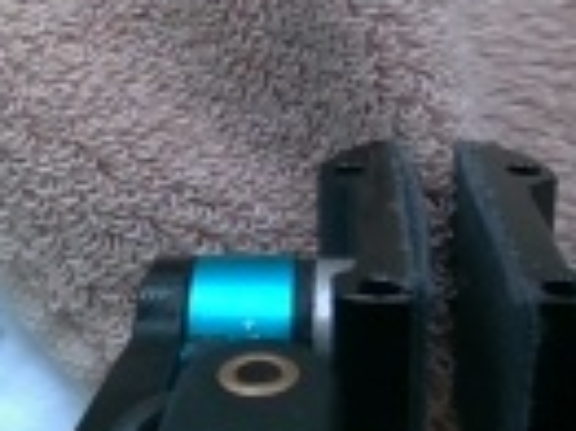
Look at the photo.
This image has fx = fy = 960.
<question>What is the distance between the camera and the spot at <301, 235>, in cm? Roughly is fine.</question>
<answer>10 cm</answer>
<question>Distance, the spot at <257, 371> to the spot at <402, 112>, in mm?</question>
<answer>45 mm</answer>
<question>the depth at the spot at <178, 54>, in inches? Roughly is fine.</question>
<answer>4 in</answer>
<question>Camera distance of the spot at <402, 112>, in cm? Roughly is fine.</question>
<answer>11 cm</answer>
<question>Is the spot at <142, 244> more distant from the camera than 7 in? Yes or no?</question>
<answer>no</answer>
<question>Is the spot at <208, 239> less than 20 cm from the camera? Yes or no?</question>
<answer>yes</answer>
